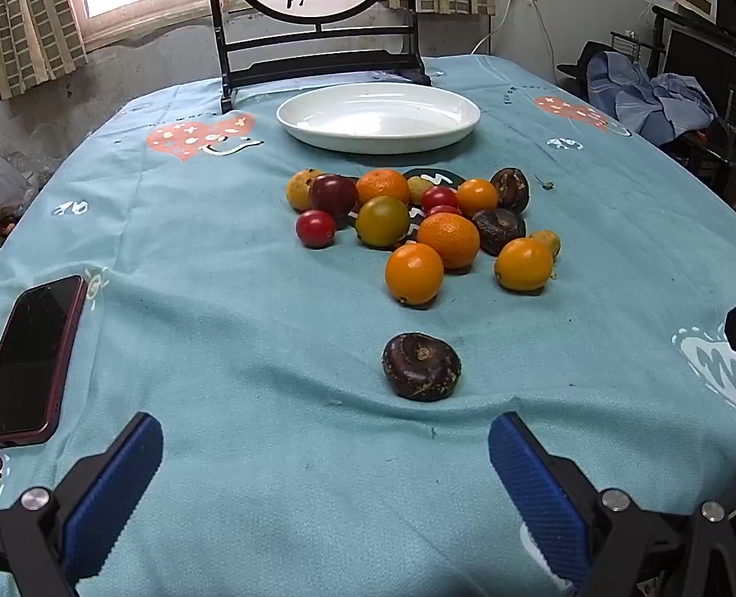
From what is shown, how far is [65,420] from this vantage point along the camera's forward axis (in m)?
0.189

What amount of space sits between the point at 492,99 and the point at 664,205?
0.330m

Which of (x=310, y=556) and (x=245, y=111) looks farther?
(x=245, y=111)

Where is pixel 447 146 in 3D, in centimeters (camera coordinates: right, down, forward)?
(9.7, -18.0, 45.1)

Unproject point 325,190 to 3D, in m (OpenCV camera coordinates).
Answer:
(-0.032, -0.085, 0.307)

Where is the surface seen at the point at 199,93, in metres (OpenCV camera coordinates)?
(-0.322, -0.409, 0.672)

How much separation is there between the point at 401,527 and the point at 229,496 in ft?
0.261

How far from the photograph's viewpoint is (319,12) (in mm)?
564

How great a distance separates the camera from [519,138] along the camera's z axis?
462mm

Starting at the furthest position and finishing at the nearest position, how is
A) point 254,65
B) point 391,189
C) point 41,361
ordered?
1. point 254,65
2. point 391,189
3. point 41,361

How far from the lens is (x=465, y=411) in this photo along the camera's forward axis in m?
0.194

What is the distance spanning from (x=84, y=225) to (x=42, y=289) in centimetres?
10.1

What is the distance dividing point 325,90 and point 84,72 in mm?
1053

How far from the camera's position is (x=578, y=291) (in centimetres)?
26.7

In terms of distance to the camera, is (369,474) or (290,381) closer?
(369,474)

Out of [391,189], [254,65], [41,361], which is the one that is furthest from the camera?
[254,65]

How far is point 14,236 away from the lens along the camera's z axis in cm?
32.5

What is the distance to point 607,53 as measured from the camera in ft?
3.225

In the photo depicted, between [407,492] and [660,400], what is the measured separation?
151mm

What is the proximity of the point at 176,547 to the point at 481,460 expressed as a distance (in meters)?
0.146

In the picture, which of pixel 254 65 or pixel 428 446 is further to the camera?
pixel 254 65

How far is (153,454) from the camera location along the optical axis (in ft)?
0.312

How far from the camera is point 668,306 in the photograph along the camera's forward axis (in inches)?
9.89
